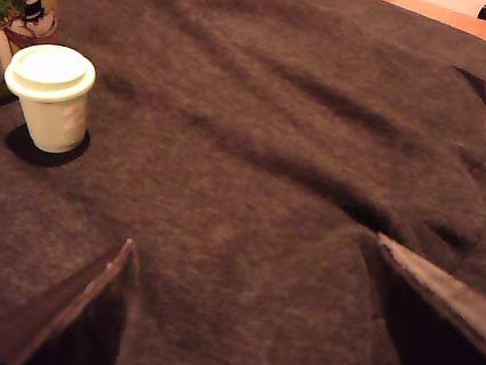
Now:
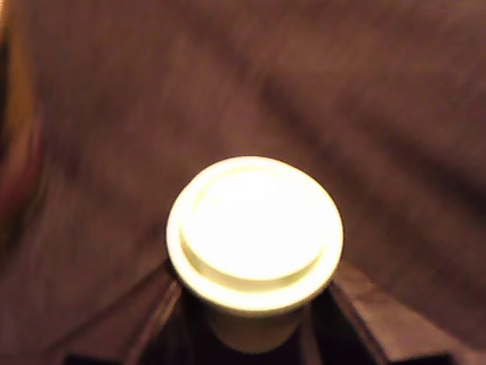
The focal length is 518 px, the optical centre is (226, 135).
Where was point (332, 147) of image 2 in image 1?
[237, 47]
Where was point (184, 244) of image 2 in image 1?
moved
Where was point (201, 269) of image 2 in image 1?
moved
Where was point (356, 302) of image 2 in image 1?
on the gripper
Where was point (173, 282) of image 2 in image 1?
on the gripper
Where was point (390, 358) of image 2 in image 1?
on the gripper
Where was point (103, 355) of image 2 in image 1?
on the gripper
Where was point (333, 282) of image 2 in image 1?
on the gripper
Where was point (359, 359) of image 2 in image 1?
on the gripper
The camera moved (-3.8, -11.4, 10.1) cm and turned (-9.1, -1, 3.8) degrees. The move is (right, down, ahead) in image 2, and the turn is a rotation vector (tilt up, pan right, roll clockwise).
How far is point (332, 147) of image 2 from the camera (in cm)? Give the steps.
Match in image 1: (237, 47)
Lens distortion: small
Without the rotation = (237, 47) rotated by (9.1, 1, -3.8) degrees = (238, -42)
Disparity in y = -42 - 147 = -189 px
Pixels from centre = -42 - 135 = -177 px
Depth = (focal length · move down - pixels from centre · move ahead) / disparity = (518 · (-11.4) - (-177) · 10.1) / (-189) = (-5905.2 - (-1787.7)) / (-189) = -4117.5 / (-189) = 21.8 cm
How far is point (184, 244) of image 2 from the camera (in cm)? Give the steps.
Match in image 1: it moved, so can't triangulate
Depth by eye ≈ 9.4 cm
